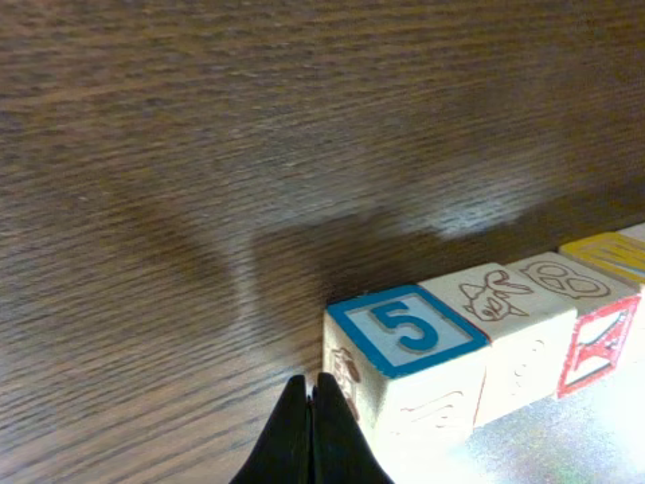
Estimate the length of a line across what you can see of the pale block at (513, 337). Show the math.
Real span: about 3.9 cm
Opposite edges: (485, 264), (538, 398)
Span in pixels = sqrt((538 - 485)^2 + (398 - 264)^2) = 144 px
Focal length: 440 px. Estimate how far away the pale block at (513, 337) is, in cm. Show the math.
Distance from the camera = focal length * real span / span in pixels = 440 * 3.9 / 144 = 11.9 cm
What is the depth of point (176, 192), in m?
0.087
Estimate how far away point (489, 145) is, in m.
0.119
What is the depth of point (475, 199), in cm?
12.5
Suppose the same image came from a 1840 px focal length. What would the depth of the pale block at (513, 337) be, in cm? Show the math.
Distance from the camera = focal length * real span / span in pixels = 1840 * 3.9 / 144 = 49.8 cm
